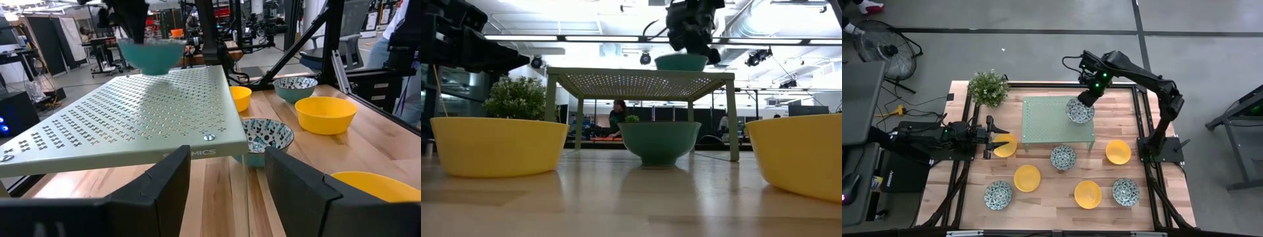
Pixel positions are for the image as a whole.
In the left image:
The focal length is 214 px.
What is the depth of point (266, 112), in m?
0.588
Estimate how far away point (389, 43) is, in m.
0.758
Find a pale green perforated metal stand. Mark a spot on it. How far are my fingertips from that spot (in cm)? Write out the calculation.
Where the fingertips would meet: at (232, 157), depth ≈ 11.0 cm
Pale green perforated metal stand: at (131, 118), depth ≈ 23.5 cm
Ahead = object depth − fingertip depth = 23.5 − 11.0 = 12.5 cm
Right of the fingertips ≈ -10.0 cm
Down from the fingertips ≈ -2.1 cm
Distance = √(ahead² + right² + down²) = √(12.5² + (-10.0)² + (-2.1)²) = 16.1 cm
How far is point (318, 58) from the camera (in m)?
2.338
